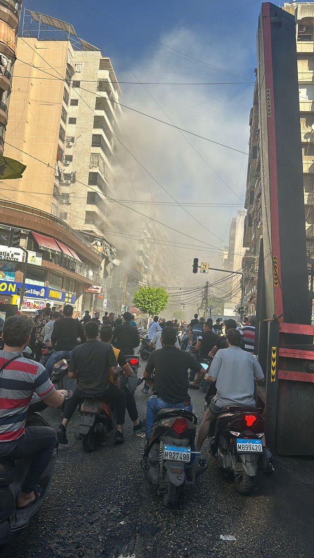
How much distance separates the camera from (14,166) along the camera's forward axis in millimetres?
10922

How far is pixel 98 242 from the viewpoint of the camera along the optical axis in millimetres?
49531

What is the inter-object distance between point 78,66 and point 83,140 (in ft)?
33.7

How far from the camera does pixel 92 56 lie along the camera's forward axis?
55344 mm

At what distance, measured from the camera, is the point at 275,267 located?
17.5ft

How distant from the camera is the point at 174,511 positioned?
3.36 metres

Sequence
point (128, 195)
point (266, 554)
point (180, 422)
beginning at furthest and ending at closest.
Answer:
1. point (128, 195)
2. point (180, 422)
3. point (266, 554)

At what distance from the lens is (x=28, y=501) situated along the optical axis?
2.76 meters

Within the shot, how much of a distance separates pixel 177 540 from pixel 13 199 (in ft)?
141

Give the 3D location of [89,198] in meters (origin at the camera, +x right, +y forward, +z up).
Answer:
(-8.97, 54.50, 10.74)

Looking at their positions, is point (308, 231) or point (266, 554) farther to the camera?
point (308, 231)

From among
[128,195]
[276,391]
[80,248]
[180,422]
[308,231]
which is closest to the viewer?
[180,422]

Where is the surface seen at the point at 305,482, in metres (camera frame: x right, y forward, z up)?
(1.51, 4.16, -2.07)

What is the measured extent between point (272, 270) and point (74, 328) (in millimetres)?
3479

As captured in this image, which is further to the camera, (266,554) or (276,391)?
(276,391)

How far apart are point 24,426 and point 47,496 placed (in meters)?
0.96

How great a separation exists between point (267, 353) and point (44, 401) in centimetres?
286

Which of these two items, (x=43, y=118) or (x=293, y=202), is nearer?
(x=293, y=202)

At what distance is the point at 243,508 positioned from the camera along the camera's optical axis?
3.50 m

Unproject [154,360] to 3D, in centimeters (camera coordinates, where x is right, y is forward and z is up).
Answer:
(-2, 433, -86)

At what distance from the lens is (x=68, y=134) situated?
53969 mm

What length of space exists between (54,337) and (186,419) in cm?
392

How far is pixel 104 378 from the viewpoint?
15.9 ft
